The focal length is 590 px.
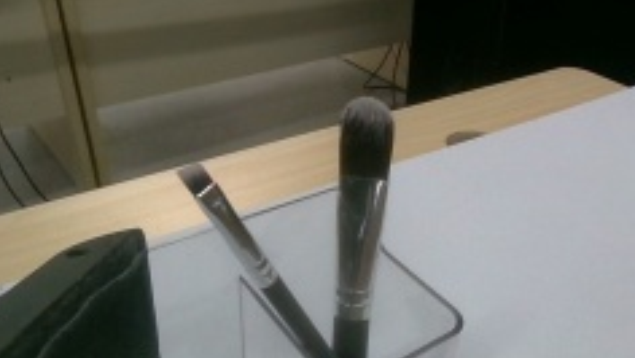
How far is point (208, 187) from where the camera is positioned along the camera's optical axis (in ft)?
0.42

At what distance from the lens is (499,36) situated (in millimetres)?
1450

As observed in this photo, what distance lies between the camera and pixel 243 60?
63.09 inches

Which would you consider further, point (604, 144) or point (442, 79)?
point (442, 79)

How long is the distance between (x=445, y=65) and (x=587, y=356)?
1.23 m

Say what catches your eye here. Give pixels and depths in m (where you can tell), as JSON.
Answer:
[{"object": "holder", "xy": [402, 345]}, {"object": "thin flat brush", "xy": [224, 219], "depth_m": 0.132}, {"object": "round-headed brush", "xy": [364, 144], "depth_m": 0.179}]

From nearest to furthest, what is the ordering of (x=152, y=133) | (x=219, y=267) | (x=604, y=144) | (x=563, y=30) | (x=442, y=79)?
(x=219, y=267), (x=604, y=144), (x=563, y=30), (x=442, y=79), (x=152, y=133)

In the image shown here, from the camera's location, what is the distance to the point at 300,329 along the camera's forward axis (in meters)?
0.15

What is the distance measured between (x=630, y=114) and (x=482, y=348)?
336 millimetres

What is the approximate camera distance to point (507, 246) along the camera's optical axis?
331mm

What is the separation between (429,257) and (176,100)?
177.2 cm

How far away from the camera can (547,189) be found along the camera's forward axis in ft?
1.27

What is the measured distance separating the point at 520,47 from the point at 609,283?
118.1 cm

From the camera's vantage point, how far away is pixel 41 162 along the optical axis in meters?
1.64

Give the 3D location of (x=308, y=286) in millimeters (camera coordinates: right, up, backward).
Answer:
(-3, -37, -197)

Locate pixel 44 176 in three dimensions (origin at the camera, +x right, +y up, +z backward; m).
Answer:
(-0.709, 0.004, -1.587)

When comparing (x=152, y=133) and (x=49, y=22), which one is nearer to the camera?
(x=49, y=22)

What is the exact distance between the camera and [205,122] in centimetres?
189.4
